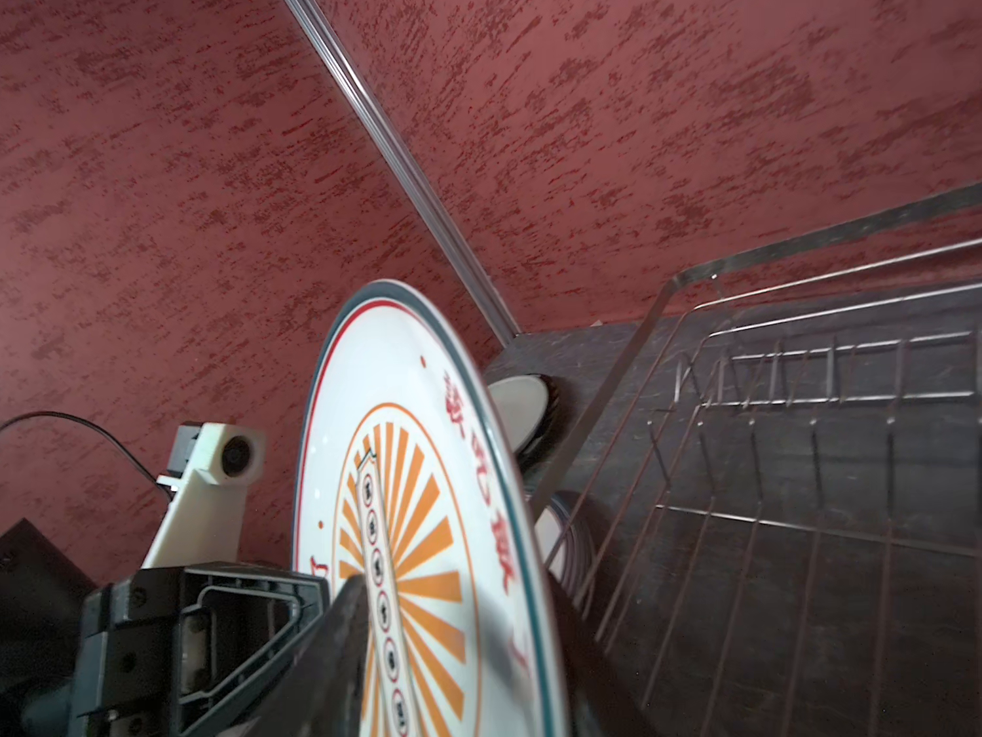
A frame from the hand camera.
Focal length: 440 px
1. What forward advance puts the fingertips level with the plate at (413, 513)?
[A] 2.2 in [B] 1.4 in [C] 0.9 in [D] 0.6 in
[B]
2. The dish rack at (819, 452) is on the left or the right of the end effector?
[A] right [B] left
[A]
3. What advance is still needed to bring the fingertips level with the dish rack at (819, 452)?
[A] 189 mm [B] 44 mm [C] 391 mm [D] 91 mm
[A]
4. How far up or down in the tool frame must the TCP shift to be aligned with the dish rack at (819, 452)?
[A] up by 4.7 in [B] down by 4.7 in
[B]
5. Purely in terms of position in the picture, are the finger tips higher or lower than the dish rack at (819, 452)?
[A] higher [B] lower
[B]
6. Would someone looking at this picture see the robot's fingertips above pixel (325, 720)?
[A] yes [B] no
[A]
